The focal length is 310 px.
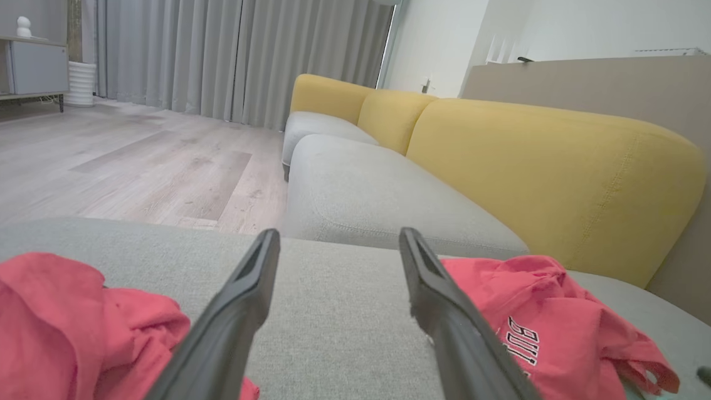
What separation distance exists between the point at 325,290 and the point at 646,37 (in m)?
1.572

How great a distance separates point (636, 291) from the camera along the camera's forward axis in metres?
0.591

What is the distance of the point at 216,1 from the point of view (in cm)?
297.3

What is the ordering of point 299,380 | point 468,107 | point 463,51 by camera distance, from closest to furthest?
point 299,380 < point 468,107 < point 463,51

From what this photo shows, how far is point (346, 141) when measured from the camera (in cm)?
145.2

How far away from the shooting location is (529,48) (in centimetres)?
174.9

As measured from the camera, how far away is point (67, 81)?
6.784ft

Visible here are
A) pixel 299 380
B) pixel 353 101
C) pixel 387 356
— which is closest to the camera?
pixel 299 380

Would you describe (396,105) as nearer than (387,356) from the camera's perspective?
No

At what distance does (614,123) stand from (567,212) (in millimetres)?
230

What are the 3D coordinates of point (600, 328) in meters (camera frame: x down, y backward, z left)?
(0.095, -0.226, -0.182)

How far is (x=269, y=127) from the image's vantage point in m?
3.468

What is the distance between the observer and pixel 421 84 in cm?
240.6

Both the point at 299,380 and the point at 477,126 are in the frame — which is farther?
the point at 477,126

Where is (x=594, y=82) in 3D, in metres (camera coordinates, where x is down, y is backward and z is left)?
(-0.405, -1.086, -0.819)

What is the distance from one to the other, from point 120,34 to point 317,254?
3768 millimetres

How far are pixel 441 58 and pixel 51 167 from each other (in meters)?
2.279

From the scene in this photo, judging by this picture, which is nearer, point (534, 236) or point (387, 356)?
point (387, 356)

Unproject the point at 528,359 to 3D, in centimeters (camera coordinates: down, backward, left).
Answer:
(11.3, -21.4, -12.2)

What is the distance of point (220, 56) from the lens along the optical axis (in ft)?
10.285

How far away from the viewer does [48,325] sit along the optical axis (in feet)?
0.404

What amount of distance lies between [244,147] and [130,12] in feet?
6.490

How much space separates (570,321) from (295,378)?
206mm
